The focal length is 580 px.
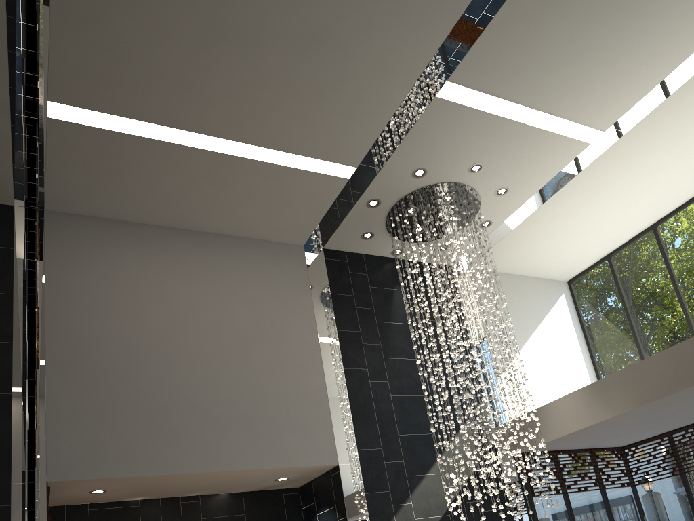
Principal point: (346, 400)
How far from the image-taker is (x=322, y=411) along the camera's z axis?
290 inches

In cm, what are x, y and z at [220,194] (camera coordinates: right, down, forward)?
(-148, -242, 686)

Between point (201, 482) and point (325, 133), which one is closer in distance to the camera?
point (325, 133)

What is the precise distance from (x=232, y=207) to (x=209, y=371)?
6.67ft

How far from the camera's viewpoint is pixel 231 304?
7.30 m

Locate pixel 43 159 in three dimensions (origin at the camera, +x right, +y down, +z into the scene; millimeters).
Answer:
(-3080, -2449, 5921)

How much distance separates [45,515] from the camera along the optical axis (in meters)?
5.59

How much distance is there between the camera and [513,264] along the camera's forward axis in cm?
969

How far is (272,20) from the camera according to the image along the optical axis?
4.90 metres

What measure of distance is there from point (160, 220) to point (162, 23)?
2.63 meters

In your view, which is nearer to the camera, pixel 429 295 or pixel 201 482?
pixel 201 482

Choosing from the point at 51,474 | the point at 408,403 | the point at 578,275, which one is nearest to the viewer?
the point at 51,474

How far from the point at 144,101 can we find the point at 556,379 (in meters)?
7.16

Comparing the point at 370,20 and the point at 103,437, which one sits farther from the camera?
the point at 103,437

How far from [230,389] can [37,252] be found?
2.56 m

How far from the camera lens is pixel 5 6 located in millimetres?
4446

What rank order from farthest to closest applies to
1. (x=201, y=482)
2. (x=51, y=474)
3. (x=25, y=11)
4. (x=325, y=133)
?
(x=201, y=482) → (x=325, y=133) → (x=51, y=474) → (x=25, y=11)

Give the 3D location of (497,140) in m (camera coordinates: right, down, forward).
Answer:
(1.74, -3.01, 6.75)

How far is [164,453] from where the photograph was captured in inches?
248

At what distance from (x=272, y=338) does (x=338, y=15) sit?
11.8 ft

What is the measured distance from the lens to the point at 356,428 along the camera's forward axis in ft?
24.6

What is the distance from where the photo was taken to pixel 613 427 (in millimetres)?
7797

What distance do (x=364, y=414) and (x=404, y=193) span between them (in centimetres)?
286
